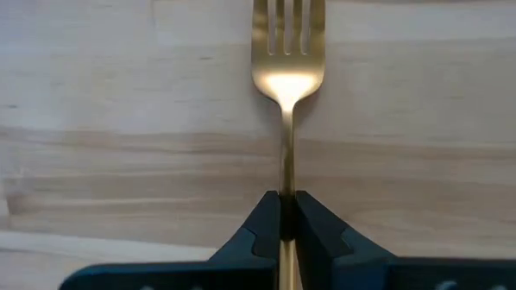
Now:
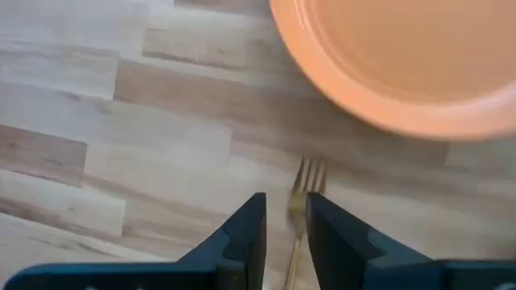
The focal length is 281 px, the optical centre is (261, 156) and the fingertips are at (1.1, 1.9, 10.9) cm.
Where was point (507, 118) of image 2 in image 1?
out of view
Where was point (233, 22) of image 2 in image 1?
out of view
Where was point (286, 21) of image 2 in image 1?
out of view
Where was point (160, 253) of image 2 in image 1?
[82, 230]
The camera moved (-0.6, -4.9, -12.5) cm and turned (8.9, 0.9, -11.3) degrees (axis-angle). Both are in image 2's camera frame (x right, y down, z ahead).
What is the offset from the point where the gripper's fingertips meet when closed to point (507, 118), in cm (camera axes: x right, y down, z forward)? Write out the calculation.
In image 1: out of view, so can't triangulate
Depth ≈ 18.9 cm
Right of the camera ≈ 16.8 cm
Down from the camera ≈ -2.6 cm
From the fingertips = (right, down, depth) − fingertips = (16.8, -2.6, 18.9) − (1.1, 1.9, 10.9) = (15.7, -4.5, 8.0) cm
Is that point where the fingertips would close? no
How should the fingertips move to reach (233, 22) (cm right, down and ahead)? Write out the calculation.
In image 1: out of view, so can't triangulate
Depth ≈ 23.8 cm
Right of the camera ≈ -2.4 cm
Down from the camera ≈ -11.5 cm
From the fingertips = (right, down, depth) − fingertips = (-2.4, -11.5, 23.8) − (1.1, 1.9, 10.9) = (-3.5, -13.4, 12.9) cm
Is that point where the fingertips would close? no
